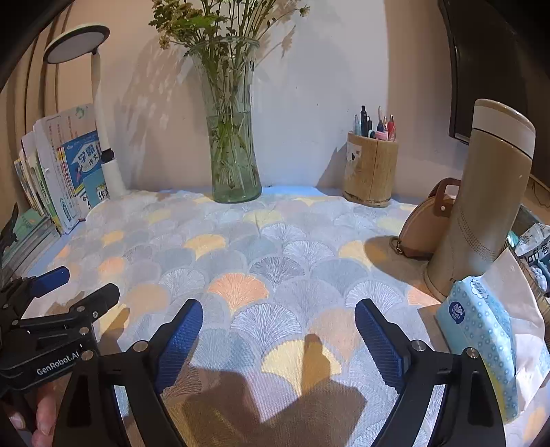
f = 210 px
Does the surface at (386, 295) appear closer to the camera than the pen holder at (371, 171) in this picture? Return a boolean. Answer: True
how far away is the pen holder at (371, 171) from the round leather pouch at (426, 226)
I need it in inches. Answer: About 5.6 inches.
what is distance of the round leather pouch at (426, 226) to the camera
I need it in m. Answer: About 0.195 meters.
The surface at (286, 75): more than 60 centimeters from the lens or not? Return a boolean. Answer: False
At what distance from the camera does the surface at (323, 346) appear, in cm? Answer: About 14.7 centimeters.
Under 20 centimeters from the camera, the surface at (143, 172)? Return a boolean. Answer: False
